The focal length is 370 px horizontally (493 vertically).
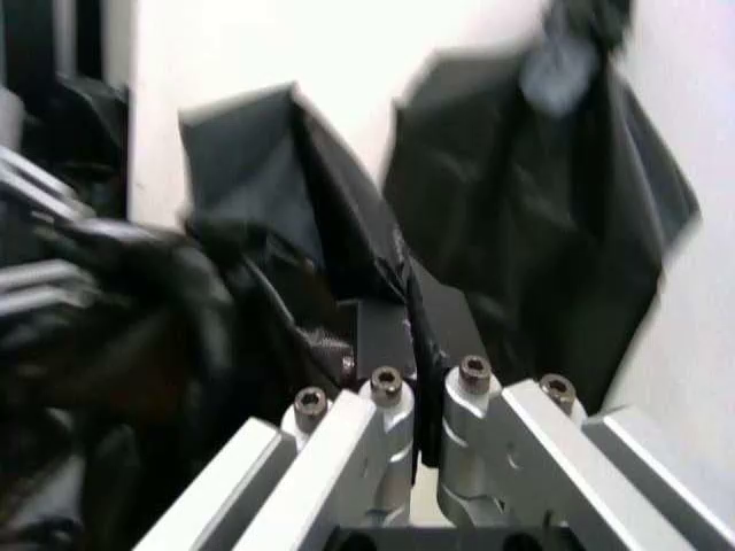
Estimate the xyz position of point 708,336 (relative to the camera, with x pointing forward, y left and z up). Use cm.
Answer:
(34.8, -33.2, -4.1)

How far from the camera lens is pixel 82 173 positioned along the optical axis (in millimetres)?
816

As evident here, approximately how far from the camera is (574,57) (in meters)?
0.321

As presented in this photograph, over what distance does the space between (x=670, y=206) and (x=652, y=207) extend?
1.1 centimetres

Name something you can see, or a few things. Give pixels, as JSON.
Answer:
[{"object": "garbage bag", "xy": [332, 229]}]

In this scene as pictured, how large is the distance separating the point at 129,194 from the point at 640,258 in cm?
89.0

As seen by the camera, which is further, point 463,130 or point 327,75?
point 327,75

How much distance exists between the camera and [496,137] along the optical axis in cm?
35.8

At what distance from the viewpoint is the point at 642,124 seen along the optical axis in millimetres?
287

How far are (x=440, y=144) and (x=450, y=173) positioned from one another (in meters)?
0.025

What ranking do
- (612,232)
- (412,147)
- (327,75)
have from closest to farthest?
(612,232), (412,147), (327,75)

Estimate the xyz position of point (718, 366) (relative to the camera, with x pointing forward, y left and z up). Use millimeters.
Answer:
(348, -342, -63)

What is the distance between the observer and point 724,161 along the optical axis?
0.320 metres

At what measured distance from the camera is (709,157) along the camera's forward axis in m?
0.325

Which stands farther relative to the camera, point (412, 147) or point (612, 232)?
point (412, 147)

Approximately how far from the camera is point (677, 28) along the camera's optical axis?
0.320m

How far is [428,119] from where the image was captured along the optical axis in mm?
375

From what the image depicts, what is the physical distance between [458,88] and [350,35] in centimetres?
18.3
